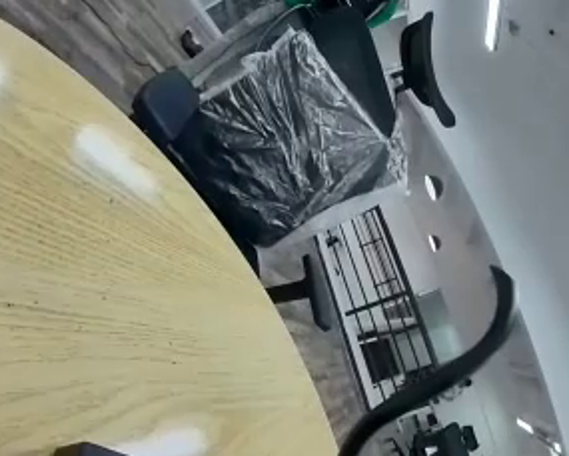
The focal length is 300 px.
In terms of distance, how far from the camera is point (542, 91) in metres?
3.072

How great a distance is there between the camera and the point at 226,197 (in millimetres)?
882

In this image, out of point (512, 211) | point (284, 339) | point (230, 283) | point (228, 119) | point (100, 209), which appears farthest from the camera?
point (512, 211)

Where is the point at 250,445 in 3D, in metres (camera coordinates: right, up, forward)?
(-0.030, -0.143, 0.173)

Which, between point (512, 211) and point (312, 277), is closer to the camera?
point (312, 277)

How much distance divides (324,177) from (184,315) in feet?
2.463

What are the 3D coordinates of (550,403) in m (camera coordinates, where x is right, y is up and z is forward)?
(2.867, -1.763, 2.077)

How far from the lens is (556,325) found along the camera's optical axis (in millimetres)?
2392

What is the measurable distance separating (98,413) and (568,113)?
4.531 meters

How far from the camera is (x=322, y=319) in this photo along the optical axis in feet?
2.329

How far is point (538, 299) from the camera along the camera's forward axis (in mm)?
2608

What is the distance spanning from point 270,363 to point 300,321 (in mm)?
2188

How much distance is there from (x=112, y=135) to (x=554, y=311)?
3.946 m

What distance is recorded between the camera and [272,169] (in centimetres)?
84.1

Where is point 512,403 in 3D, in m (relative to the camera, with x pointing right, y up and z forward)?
(3.617, -2.661, 3.365)

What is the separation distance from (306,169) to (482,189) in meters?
3.567

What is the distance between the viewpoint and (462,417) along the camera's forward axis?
3618 mm

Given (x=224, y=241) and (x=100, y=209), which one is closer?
(x=100, y=209)

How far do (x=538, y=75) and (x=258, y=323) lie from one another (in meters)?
4.754

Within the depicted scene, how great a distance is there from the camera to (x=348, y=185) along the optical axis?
3.043 ft

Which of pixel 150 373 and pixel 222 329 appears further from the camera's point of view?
pixel 222 329

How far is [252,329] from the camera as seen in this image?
10.23 inches

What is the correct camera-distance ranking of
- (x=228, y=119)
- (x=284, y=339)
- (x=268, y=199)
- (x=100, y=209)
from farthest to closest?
(x=268, y=199)
(x=228, y=119)
(x=284, y=339)
(x=100, y=209)
